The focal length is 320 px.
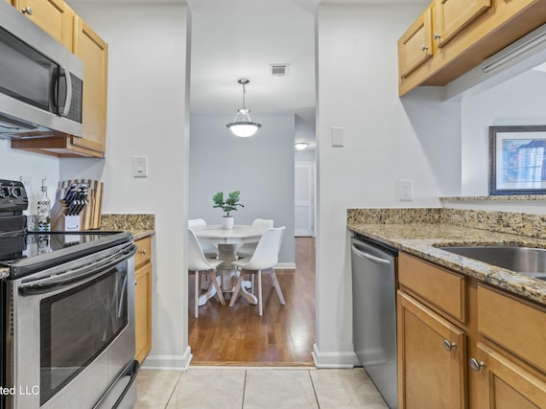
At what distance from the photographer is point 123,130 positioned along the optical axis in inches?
78.4

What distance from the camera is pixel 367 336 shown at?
1724 millimetres

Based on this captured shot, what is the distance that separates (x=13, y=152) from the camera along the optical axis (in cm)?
165

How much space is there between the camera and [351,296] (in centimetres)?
203

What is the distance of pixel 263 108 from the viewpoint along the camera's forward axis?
461cm

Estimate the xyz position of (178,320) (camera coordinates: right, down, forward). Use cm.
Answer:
(-59, 71, 197)

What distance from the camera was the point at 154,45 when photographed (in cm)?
201

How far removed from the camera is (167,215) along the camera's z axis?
1.99 meters

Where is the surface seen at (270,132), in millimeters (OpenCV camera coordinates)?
(-49, -1102, 4958)

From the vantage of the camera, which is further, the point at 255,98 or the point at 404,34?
the point at 255,98

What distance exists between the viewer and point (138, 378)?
1840mm

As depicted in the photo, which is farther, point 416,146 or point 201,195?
point 201,195

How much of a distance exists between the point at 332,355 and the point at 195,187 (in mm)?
3513

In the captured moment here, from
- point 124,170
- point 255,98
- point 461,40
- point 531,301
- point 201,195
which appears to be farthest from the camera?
point 201,195

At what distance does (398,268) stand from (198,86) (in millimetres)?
3184

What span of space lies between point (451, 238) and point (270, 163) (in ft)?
12.2

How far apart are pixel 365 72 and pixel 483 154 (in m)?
0.94

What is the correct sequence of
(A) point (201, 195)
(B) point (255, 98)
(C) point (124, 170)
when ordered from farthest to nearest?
(A) point (201, 195), (B) point (255, 98), (C) point (124, 170)

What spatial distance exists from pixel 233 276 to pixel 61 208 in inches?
79.0

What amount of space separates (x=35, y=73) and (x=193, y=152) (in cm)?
367

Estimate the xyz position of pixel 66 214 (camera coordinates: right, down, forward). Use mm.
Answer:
(-1160, 54, 1780)

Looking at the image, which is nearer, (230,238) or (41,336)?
(41,336)

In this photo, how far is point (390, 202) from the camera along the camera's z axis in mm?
2090
